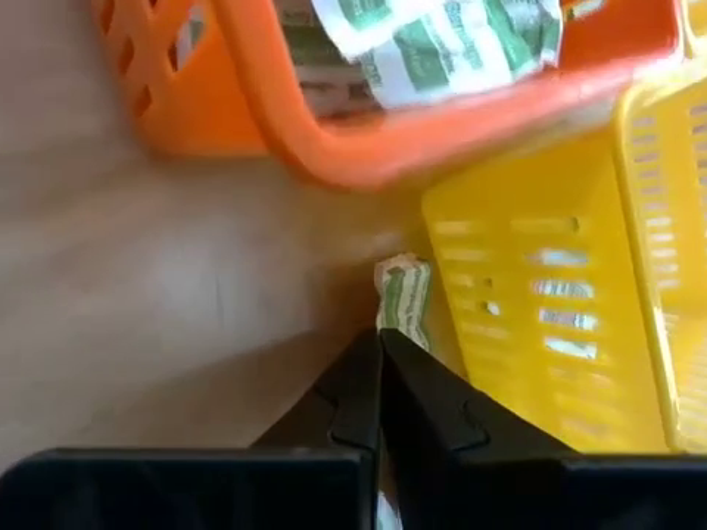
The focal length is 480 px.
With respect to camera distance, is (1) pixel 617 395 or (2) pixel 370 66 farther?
(1) pixel 617 395

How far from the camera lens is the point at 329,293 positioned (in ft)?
0.356

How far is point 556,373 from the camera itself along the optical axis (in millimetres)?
108

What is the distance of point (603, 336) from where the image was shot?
94 millimetres

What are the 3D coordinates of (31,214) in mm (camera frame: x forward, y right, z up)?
(71, -50, 8)

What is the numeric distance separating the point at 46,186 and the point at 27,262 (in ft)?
0.040

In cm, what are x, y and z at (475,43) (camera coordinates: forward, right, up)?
(8.4, 2.1, 3.8)

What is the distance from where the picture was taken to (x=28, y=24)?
7.1cm

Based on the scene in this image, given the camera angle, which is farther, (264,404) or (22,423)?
(264,404)

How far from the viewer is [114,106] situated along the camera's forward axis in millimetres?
79

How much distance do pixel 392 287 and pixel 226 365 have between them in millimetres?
43

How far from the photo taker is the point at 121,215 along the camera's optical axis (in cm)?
8.0

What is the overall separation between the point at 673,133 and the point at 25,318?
0.213 m

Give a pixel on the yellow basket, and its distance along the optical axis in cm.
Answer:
[592,295], 9.2 cm

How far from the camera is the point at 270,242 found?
3.88 inches

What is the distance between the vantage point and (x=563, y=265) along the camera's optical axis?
3.71 inches

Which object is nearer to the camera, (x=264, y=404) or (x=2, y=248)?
(x=2, y=248)

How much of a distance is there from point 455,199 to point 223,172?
5.3cm

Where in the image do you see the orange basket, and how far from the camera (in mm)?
(296, 133), 40 mm
